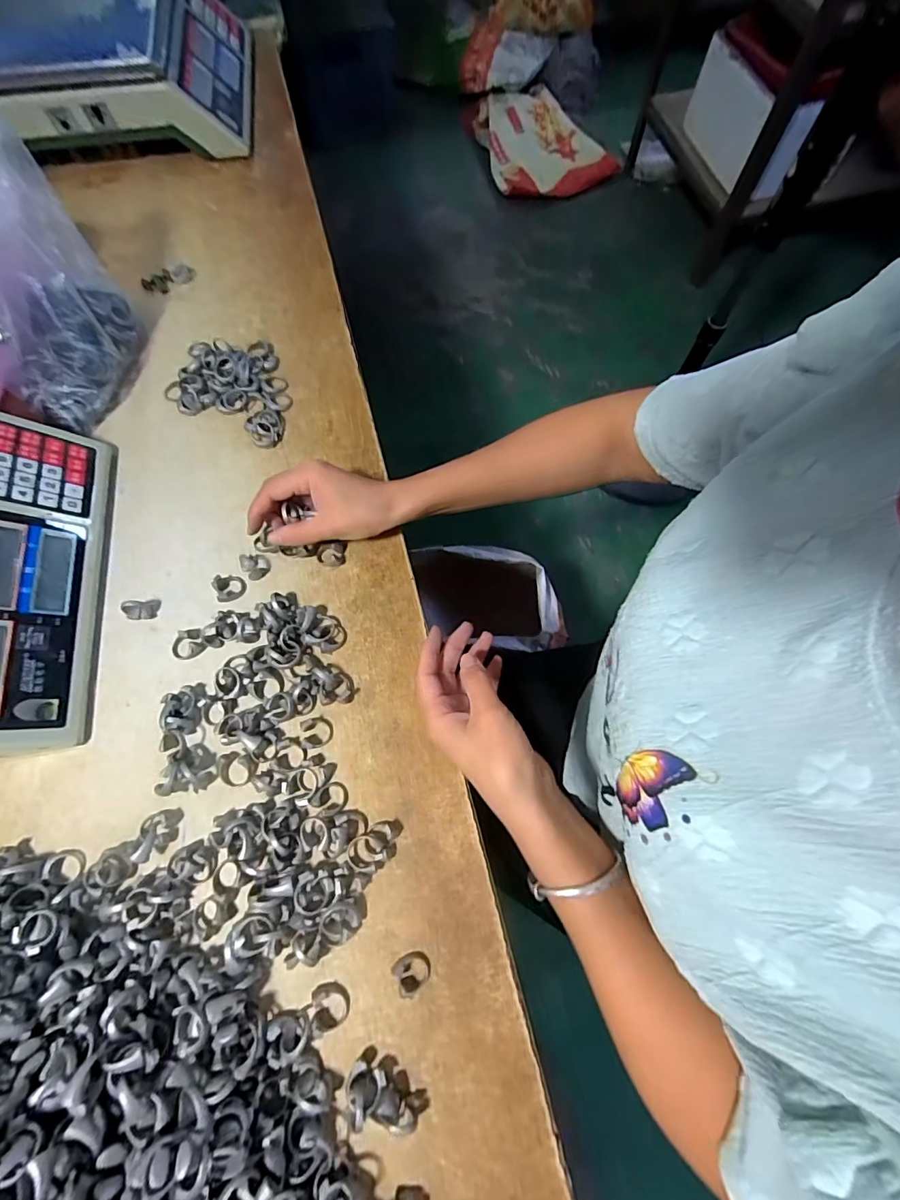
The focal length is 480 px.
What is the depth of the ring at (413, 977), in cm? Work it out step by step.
Edge pixels: (411, 951), (411, 997)
Physical span ≈ 3.1 cm
Span in pixels = 997 - 951 = 46 px
Distance = focal length · physical span / span in pixels = 480 · 3.1 / 46 = 32.3 cm
